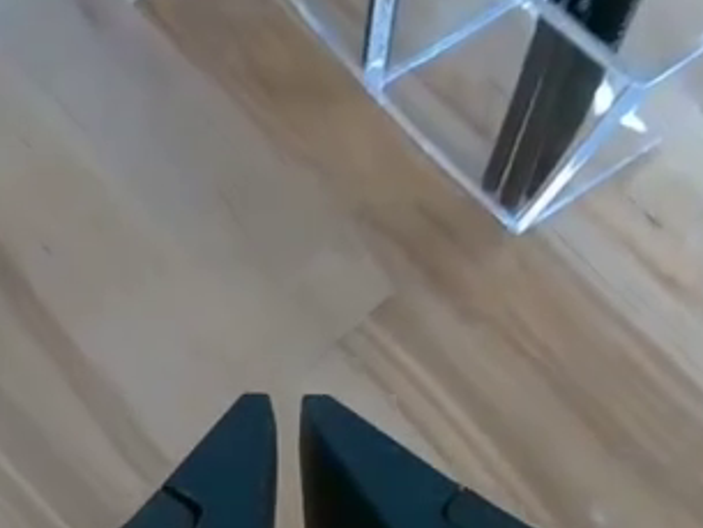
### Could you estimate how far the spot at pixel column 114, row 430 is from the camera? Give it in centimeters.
18.6 centimeters

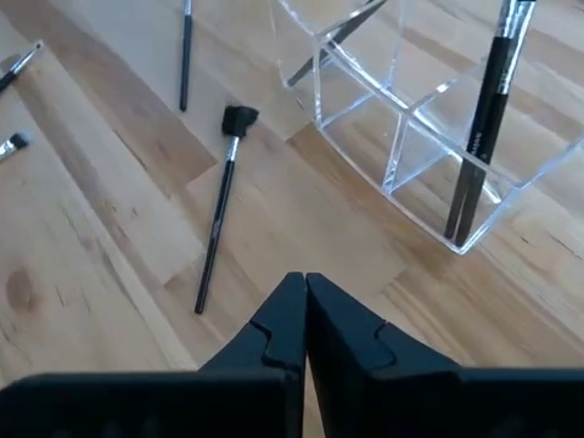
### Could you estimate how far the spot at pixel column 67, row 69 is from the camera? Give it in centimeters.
32.9 centimeters

